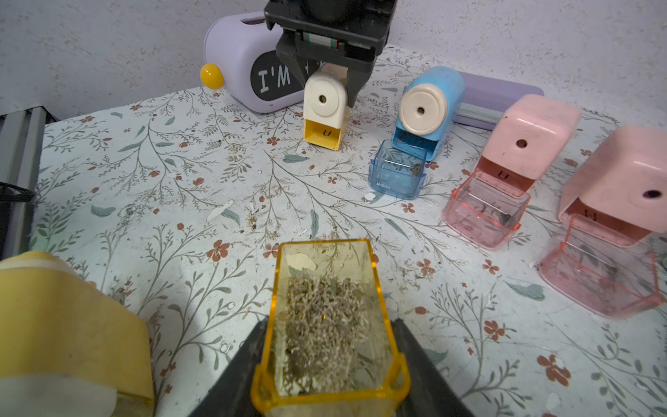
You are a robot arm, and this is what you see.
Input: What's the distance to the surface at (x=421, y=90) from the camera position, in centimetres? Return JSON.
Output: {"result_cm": 23.6}
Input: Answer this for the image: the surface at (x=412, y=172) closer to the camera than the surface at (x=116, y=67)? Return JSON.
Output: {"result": true}
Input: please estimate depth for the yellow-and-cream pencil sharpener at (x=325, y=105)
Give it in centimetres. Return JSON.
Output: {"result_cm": 25.1}
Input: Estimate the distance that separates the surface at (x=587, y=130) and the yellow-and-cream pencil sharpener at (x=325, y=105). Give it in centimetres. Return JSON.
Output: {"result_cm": 39.5}
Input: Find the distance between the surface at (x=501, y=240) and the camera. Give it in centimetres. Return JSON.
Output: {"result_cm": 19.6}
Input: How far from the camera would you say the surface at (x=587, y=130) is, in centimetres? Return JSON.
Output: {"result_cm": 34.2}
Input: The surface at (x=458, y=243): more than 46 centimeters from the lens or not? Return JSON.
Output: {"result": false}
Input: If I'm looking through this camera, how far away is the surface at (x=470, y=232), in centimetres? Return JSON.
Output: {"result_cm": 21.6}
